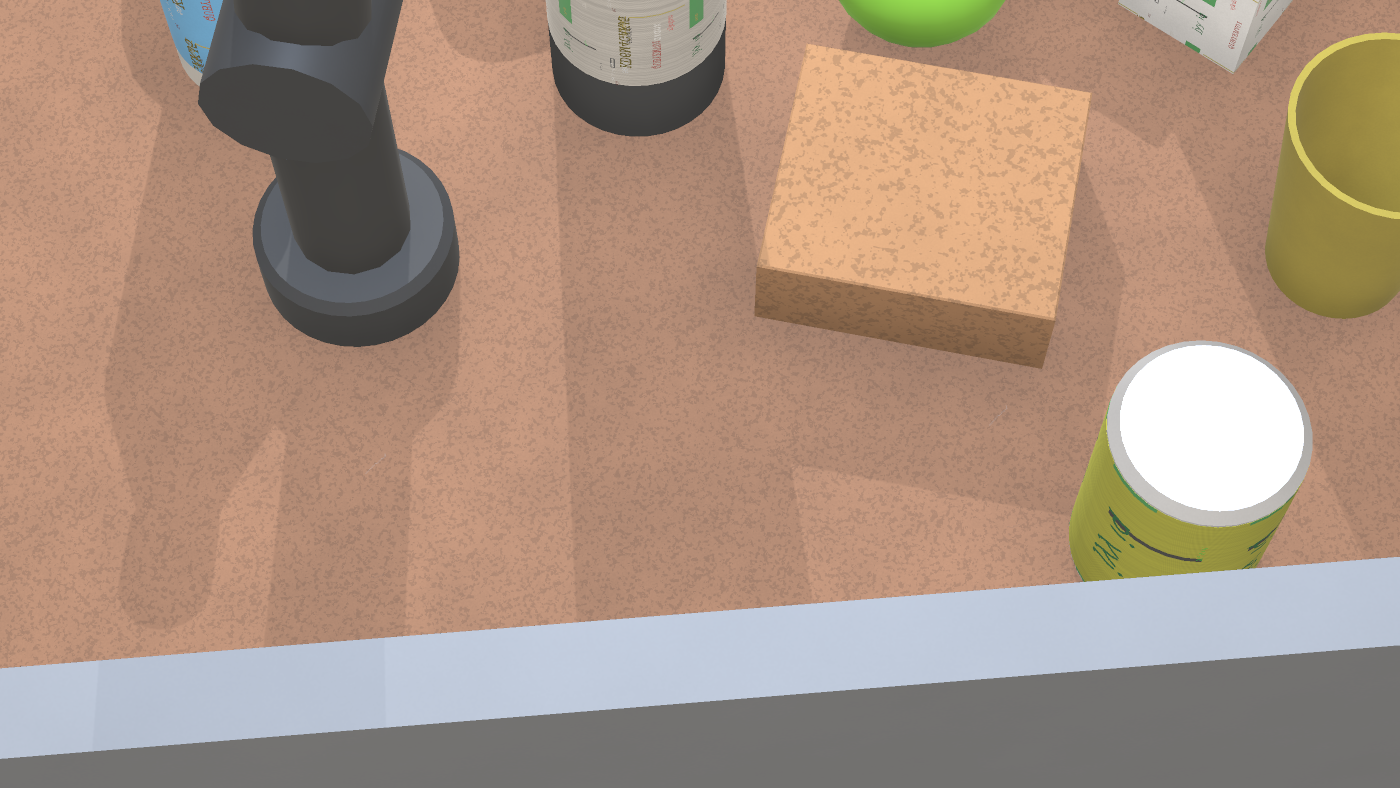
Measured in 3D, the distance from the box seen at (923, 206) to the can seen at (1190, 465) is 18.0 centimetres.
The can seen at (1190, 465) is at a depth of 88.1 centimetres.
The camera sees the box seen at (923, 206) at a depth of 100.4 centimetres.
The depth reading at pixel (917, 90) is 102.9 centimetres.
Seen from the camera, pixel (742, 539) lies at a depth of 98.8 centimetres.
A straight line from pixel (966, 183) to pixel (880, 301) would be 6.2 centimetres long.
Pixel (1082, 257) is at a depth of 104.4 centimetres.
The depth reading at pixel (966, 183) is 100.9 centimetres.
